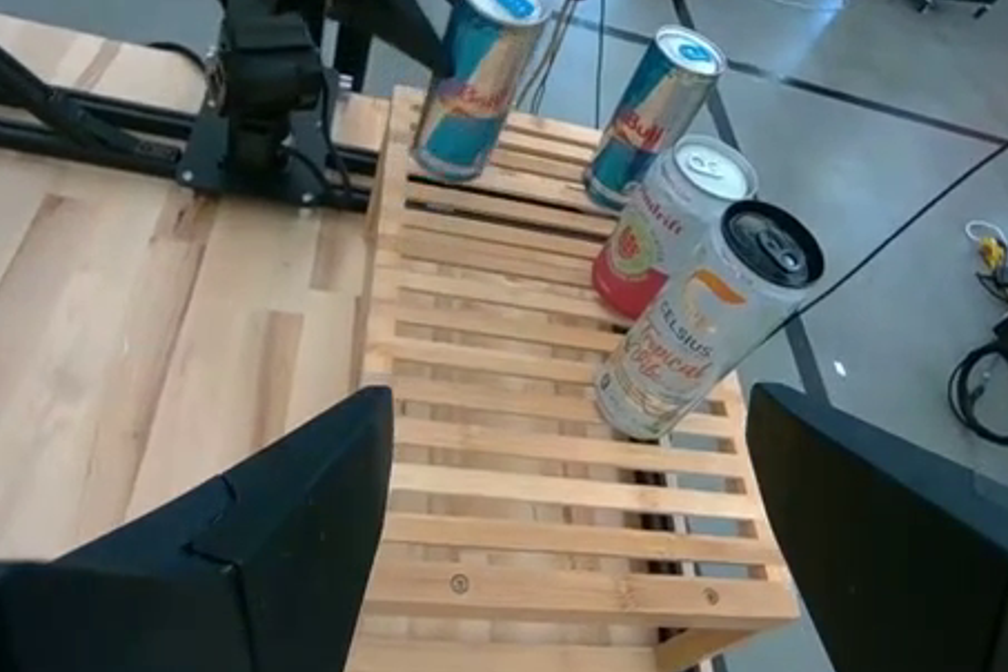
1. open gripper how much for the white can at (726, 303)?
roughly 52 millimetres
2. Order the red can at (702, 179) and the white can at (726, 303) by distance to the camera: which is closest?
the white can
